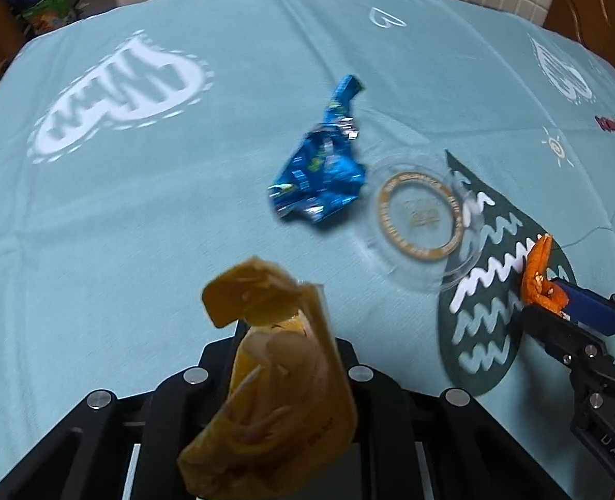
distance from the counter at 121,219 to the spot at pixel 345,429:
16.9 centimetres.
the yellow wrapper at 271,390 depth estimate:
6.8 centimetres.
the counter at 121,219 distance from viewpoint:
16.8 centimetres.
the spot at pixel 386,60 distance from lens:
24.7 centimetres.
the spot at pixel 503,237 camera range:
19.0 centimetres.
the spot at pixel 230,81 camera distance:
21.8 centimetres.
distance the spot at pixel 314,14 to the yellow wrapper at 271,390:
34.6 centimetres.
